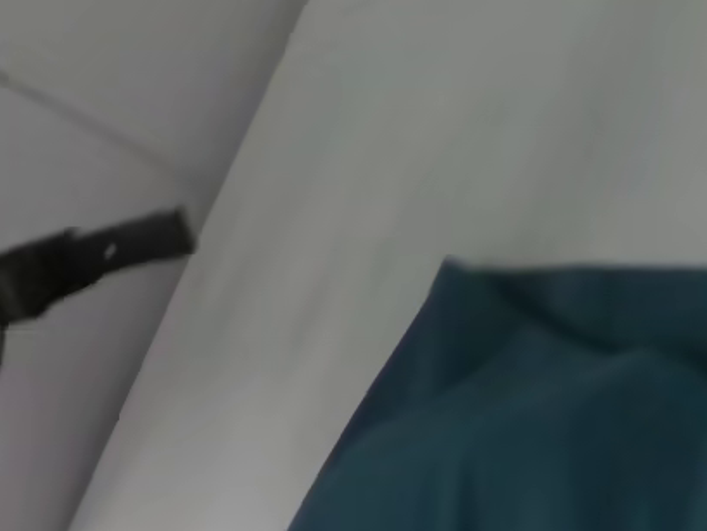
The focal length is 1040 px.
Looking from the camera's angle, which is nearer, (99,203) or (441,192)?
(441,192)

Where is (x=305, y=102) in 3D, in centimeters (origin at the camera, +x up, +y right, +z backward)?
(12.7, -3.8, -81.9)

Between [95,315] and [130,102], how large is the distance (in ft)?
0.63

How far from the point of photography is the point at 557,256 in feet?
1.51

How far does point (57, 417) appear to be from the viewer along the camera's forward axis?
0.90m

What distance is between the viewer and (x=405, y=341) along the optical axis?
1.707ft

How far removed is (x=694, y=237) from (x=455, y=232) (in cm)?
16.7

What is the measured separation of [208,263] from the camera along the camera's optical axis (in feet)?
2.78

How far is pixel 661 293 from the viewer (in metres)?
0.39

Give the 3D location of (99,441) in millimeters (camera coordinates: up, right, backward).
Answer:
(-153, -220, -904)

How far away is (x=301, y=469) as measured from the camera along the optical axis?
0.57 m

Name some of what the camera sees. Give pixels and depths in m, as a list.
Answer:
- white table (617, 57): 0.490 m

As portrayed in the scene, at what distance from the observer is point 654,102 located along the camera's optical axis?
452 millimetres

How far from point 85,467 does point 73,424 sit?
0.131 feet

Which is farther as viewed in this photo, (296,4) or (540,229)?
(296,4)

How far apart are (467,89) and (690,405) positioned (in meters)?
0.31

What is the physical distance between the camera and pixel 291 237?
2.383 ft
